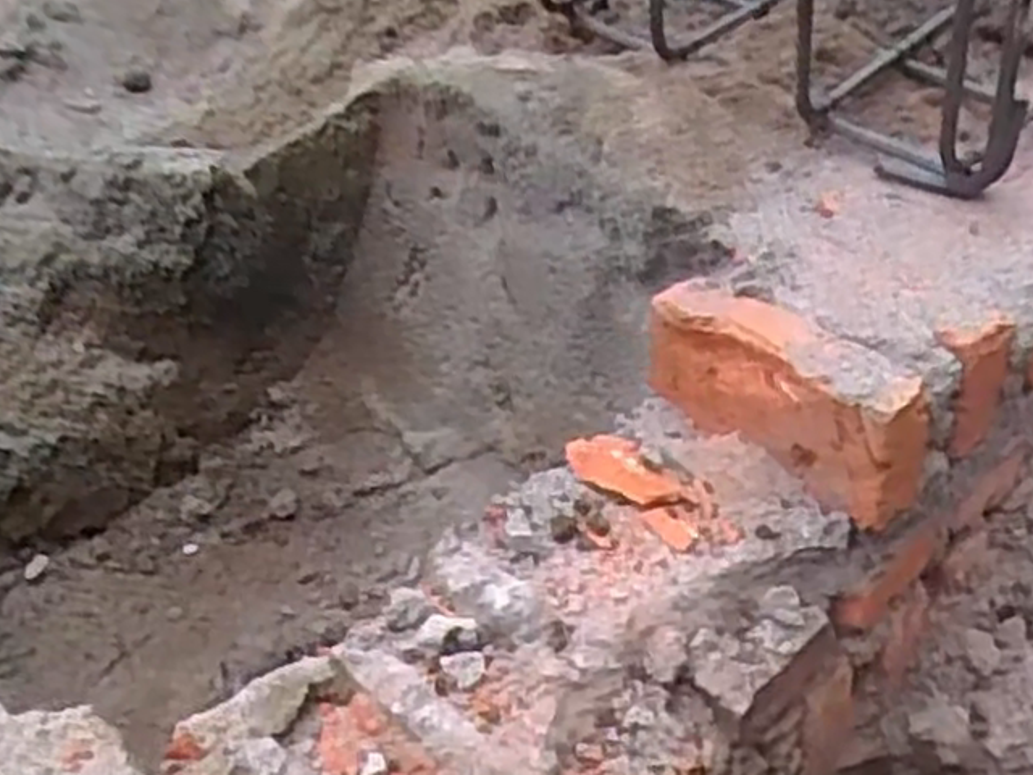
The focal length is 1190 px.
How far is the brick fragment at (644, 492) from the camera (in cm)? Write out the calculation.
Endpoints: (570, 441), (699, 537)
True span ≈ 8.6 cm
Span in the image = √((699 − 570)² + (537 − 441)²) = 161 px
Depth = focal length × true span / span in the image = 1190 × 8.6 / 161 = 63.6 cm
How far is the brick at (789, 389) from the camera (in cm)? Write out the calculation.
Endpoints: (650, 302), (924, 476)
True span ≈ 17.0 cm
Span in the image = √((924 − 650)² + (476 − 302)²) = 325 px
Depth = focal length × true span / span in the image = 1190 × 17.0 / 325 = 62.2 cm
